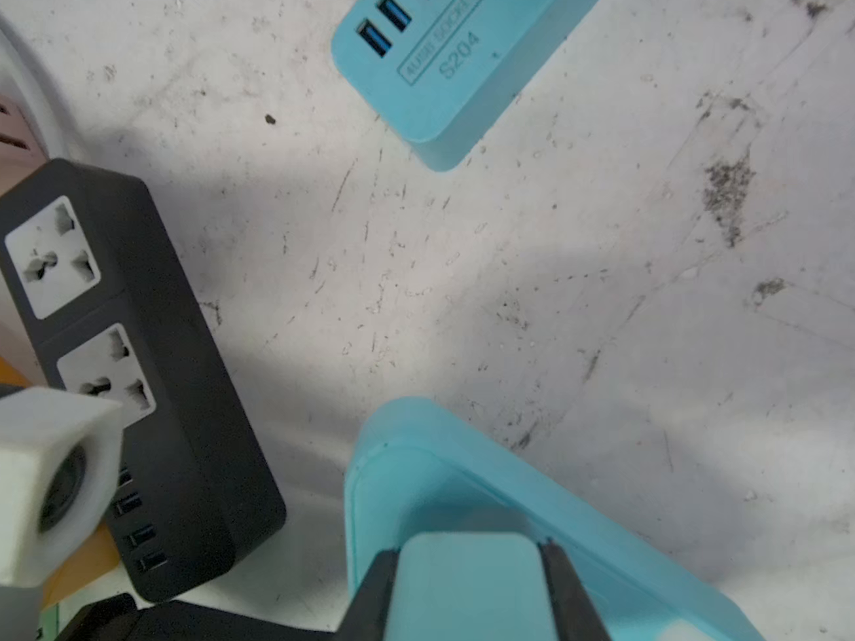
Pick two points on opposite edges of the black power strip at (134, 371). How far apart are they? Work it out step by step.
True span ≈ 15.6 cm
Opposite edges: (45, 165), (221, 573)
Span in pixels = √((221 - 45)² + (573 - 165)²) = 444 px
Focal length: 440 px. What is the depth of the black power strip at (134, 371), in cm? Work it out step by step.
Distance = focal length × true span / span in pixels = 440 × 15.6 / 444 = 15.5 cm
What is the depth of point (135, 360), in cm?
16.3
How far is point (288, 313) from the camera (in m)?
0.185
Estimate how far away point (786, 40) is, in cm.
14.9
